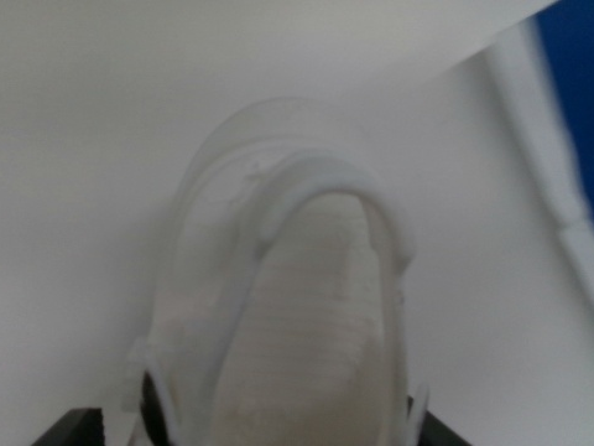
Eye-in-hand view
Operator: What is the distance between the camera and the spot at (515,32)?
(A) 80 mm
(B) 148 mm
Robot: B
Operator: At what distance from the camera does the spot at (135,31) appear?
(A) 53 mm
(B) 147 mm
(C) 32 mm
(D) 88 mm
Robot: B
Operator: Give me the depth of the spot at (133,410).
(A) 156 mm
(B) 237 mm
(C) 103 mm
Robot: A
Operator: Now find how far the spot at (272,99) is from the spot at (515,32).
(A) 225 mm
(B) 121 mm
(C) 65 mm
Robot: C
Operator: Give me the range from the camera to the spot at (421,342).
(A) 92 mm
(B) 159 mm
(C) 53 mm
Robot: B
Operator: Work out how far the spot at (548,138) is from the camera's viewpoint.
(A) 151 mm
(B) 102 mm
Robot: A
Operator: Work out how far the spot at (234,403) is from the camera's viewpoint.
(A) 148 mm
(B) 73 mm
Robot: A
